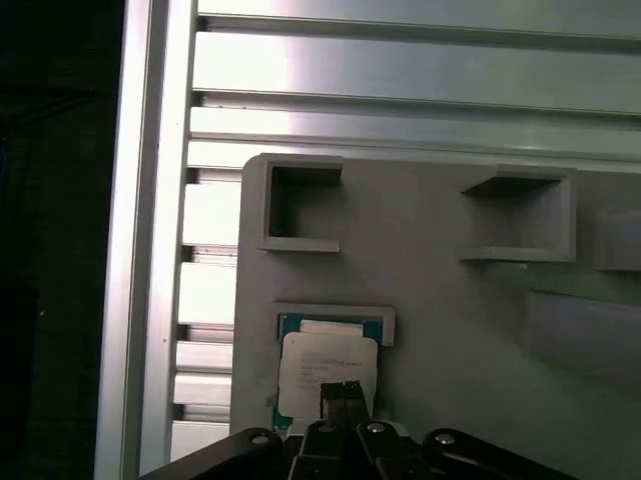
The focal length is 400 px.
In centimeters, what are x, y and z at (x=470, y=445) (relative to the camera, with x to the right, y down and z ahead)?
(4.0, 5.4, 10.5)

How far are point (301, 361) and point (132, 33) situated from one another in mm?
187

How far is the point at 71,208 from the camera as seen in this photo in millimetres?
1035

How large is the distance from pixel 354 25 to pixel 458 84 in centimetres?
6.2

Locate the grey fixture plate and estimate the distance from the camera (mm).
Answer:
(442, 330), 194 mm

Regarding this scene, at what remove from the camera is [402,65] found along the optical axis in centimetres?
20.5

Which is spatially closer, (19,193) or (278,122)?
(278,122)

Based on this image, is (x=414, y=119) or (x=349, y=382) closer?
(x=349, y=382)

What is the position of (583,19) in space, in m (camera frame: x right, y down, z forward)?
(0.139, -0.118, 0.206)

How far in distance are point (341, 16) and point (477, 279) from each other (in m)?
0.152

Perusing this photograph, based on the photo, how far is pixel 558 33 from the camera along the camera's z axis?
0.675ft

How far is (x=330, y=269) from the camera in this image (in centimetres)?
19.5

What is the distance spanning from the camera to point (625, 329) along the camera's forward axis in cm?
13.3

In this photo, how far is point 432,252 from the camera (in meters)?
0.195

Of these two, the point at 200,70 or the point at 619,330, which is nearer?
the point at 619,330

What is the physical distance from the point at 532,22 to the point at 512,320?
15.5cm

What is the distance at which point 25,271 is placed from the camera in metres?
1.031

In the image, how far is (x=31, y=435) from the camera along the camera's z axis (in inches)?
39.86
